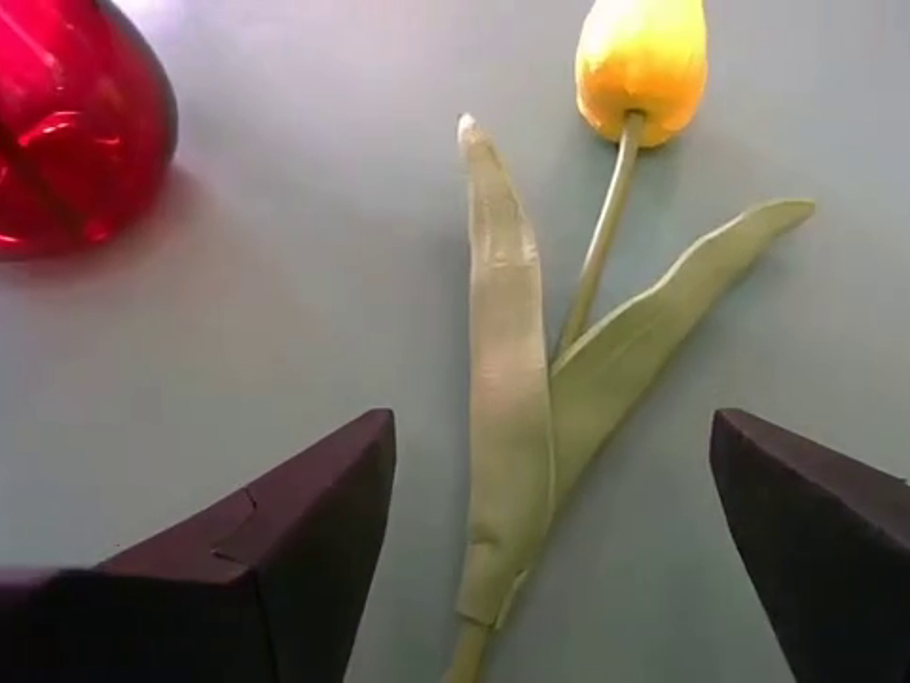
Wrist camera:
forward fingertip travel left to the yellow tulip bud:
3 inches
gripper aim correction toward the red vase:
left by 4 inches and up by 2 inches
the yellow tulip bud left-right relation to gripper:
right
